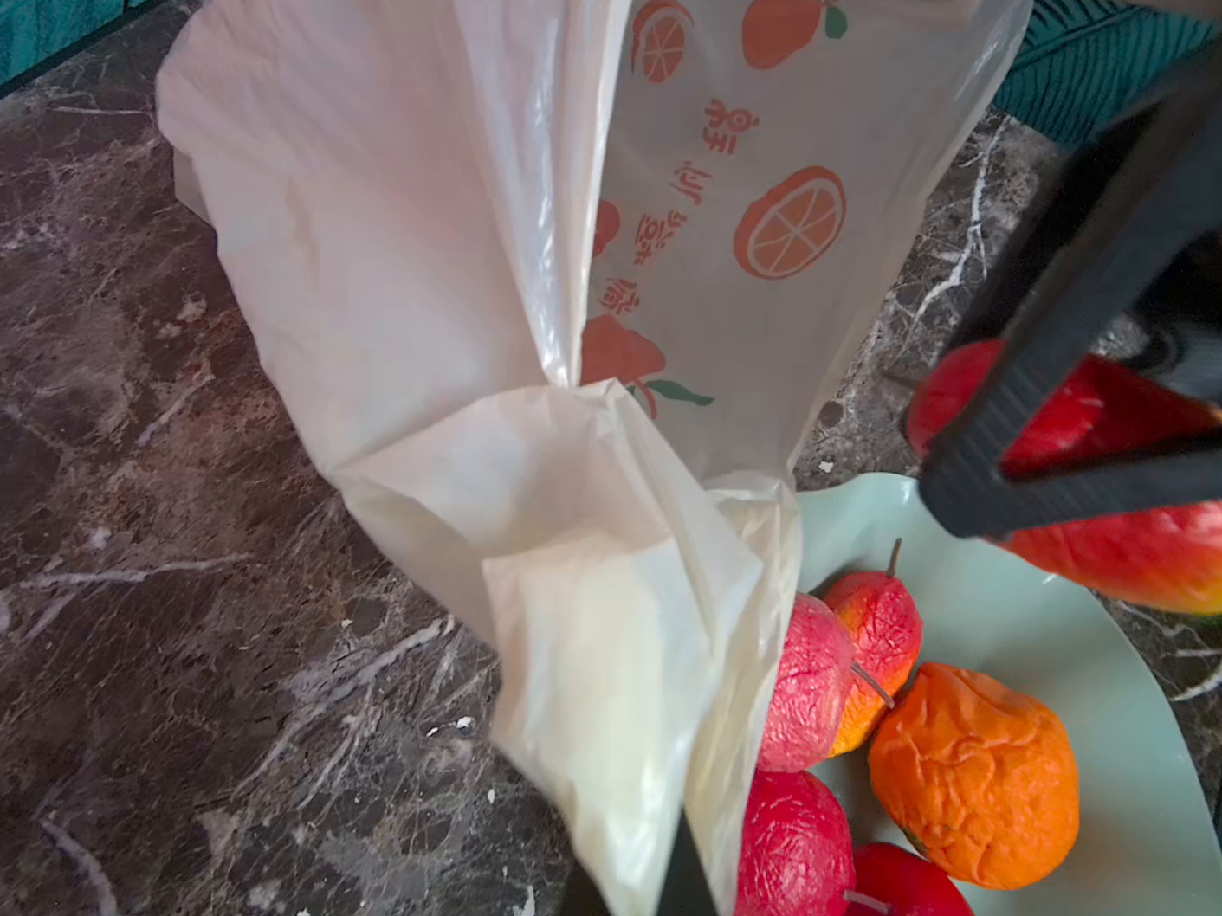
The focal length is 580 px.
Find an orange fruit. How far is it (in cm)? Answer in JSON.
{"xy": [972, 751], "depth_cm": 20.2}
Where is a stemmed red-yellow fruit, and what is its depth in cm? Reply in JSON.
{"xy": [868, 600], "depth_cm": 23.1}
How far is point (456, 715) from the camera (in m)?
0.242
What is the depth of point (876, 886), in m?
0.201
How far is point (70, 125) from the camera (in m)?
0.315
